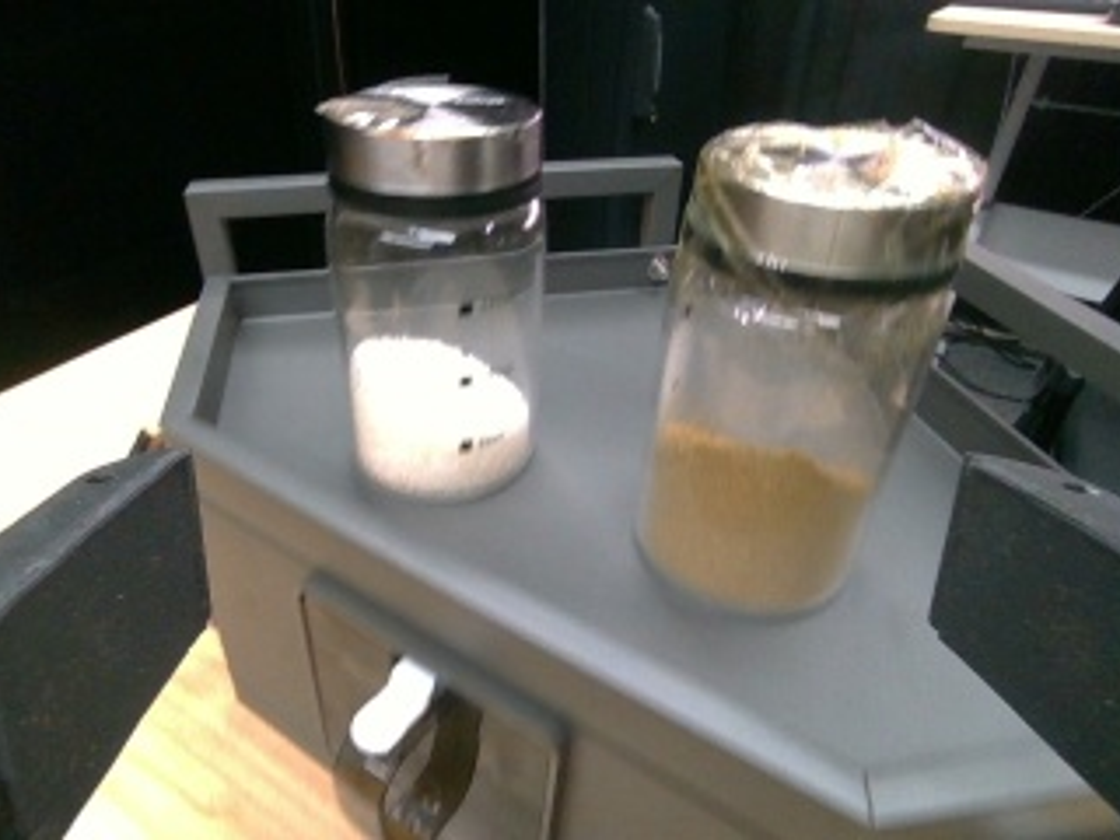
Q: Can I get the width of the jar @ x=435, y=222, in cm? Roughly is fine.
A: approximately 5 centimetres
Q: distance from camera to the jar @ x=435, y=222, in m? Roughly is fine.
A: approximately 0.17 metres
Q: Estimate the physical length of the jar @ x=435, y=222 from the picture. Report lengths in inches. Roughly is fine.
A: approximately 4 inches
